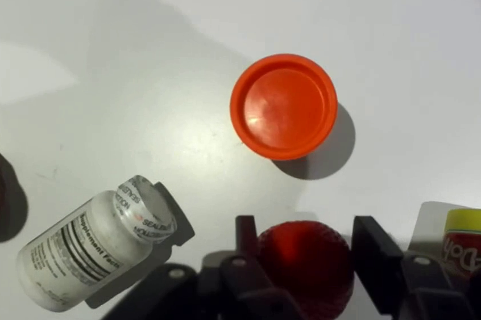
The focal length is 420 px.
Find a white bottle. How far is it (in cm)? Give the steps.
Location: (95, 244)
Endpoints: (25, 292), (162, 197)
Size in pixels = sqrt((162 - 25)^2 + (292 - 197)^2) = 167 px
Actual size: about 8.8 cm
Depth = focal length * actual size / size in pixels = 420 * 8.8 / 167 = 22.1 cm
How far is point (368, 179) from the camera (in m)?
0.243
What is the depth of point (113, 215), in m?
0.220
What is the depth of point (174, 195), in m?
0.262
